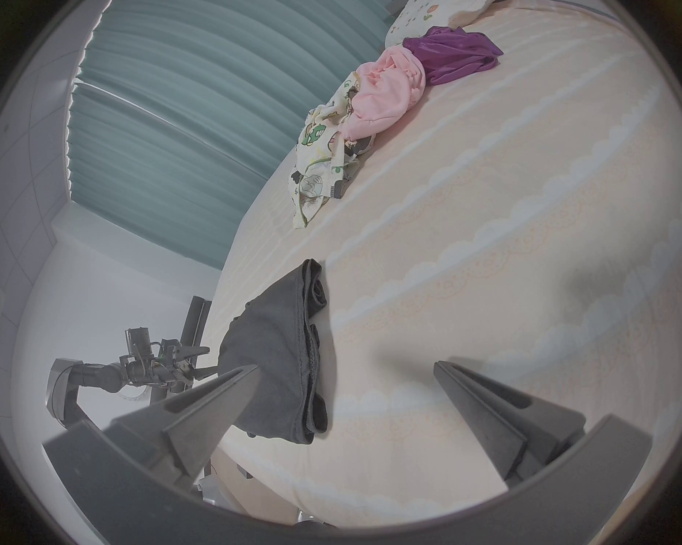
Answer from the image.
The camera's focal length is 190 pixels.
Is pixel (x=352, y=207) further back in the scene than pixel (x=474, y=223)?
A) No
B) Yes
B
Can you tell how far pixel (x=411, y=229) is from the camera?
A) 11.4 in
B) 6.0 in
B
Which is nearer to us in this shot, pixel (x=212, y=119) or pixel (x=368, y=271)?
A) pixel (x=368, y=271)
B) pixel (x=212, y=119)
A
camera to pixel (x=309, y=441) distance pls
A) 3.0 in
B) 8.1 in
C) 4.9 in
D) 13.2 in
C
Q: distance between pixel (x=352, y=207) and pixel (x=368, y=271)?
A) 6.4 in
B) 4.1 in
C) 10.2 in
B
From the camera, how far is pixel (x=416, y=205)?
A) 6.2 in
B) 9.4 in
A
